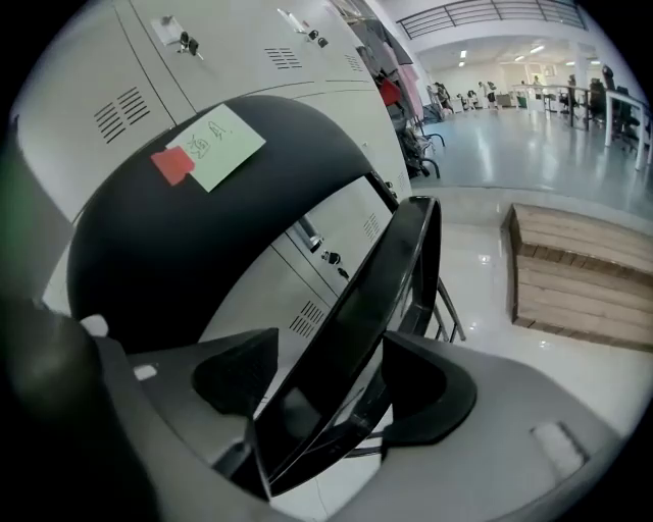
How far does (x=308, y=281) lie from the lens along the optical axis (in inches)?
11.18

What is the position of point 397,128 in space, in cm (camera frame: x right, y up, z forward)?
(43.3, 83.6, 78.5)

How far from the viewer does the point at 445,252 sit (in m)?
0.839

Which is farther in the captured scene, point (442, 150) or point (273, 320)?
point (442, 150)

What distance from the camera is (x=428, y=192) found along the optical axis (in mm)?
925

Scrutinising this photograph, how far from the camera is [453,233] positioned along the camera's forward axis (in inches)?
34.79

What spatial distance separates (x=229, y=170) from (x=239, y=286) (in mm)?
148

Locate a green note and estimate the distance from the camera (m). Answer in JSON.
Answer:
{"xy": [216, 147], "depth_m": 0.111}

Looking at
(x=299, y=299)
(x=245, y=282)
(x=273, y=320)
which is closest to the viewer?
(x=245, y=282)

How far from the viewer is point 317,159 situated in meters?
0.181

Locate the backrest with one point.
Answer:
(154,265)

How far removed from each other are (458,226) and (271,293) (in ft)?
3.997

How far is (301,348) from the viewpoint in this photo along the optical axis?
29.5 cm

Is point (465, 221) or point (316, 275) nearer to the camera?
point (316, 275)

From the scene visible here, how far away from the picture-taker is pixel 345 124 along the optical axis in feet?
0.942

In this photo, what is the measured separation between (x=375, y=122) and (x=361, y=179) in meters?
0.225

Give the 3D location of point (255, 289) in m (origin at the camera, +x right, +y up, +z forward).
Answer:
(-0.111, -0.047, 0.214)

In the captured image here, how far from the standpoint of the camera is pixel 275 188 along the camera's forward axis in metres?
0.159

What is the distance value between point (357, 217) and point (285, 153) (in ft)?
0.763
